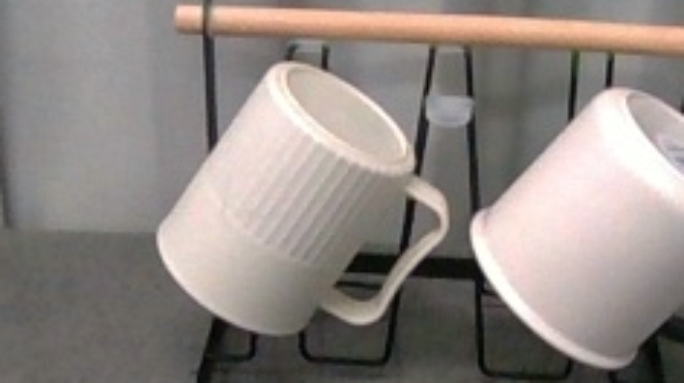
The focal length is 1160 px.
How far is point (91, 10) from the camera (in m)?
0.640
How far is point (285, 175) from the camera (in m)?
0.477
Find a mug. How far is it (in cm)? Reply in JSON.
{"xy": [308, 169], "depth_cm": 47.3}
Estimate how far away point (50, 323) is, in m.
0.617
